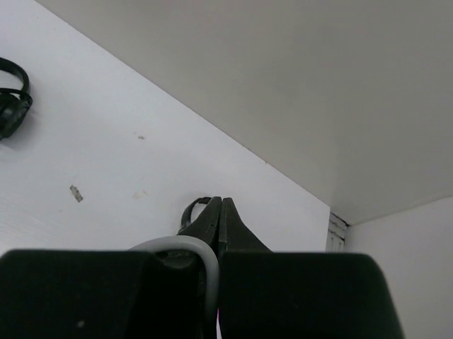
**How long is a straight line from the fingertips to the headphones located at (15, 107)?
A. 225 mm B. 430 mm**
B. 430 mm

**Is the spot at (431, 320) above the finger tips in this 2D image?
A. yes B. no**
B. no

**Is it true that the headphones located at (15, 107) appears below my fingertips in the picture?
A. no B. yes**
A. no

